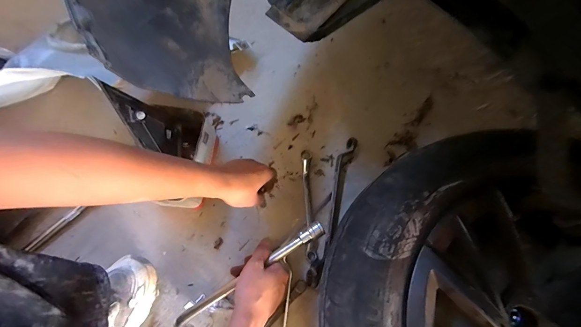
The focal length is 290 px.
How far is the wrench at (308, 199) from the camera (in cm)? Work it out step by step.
Edges: (306, 150), (312, 262)
Real size parallel to the image plane ≈ 22.0 cm
Size in the image = sqrt((312 - 306)^2 + (262 - 150)^2) = 112 px
Distance from the camera = focal length * real size / size in the image = 290 * 22.0 / 112 = 57.0 cm
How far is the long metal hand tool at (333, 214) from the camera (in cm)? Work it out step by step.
Edges: (353, 137), (307, 284)
Real size parallel to the image plane ≈ 29.8 cm
Size in the image = sqrt((353 - 307)^2 + (284 - 137)^2) = 154 px
Distance from the camera = focal length * real size / size in the image = 290 * 29.8 / 154 = 56.1 cm
